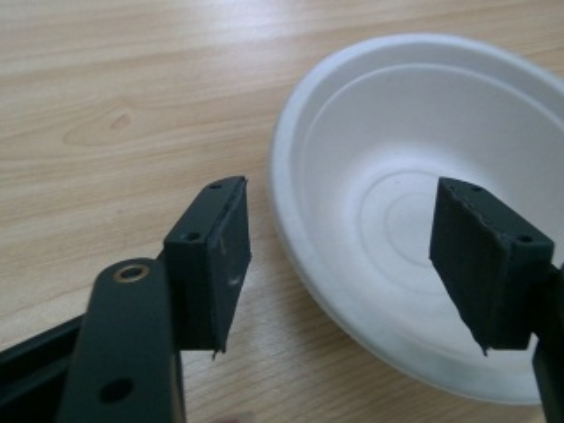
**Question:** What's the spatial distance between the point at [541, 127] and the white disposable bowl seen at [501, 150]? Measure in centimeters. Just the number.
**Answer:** 1.8

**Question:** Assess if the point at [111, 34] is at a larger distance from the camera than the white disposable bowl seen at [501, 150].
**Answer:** Yes.

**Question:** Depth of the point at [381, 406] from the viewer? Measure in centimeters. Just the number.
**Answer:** 12.7

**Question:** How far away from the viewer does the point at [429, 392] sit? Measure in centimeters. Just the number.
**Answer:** 13.0

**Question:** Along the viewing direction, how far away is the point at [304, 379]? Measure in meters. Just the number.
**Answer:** 0.131

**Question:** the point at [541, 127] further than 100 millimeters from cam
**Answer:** Yes.

